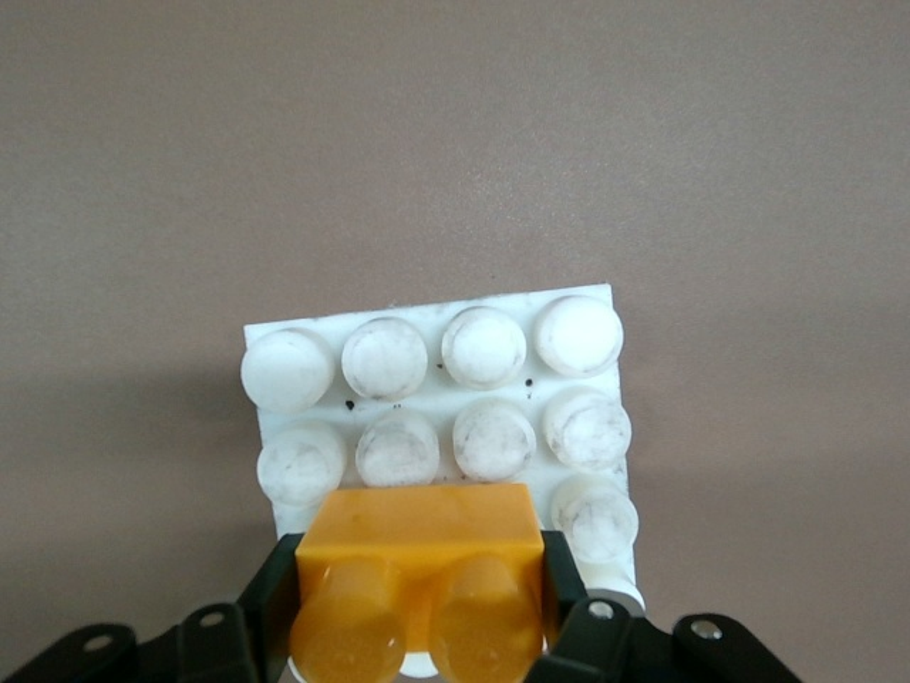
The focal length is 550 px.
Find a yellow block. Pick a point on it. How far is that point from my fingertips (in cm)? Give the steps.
Where the fingertips would meet: pixel (424, 556), depth ≈ 16.4 cm
Yellow block: pixel (415, 568), depth ≈ 13.6 cm
Forward = object depth - fingertip depth = 13.6 - 16.4 = -2.8 cm
Right of the fingertips ≈ 0.0 cm
Down from the fingertips ≈ -0.8 cm
Total distance = sqrt(forward^2 + right^2 + down^2) = sqrt((-2.8)^2 + 0.0^2 + (-0.8)^2) = 2.9 cm
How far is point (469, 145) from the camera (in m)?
0.191
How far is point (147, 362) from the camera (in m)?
0.193
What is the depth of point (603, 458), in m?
0.181
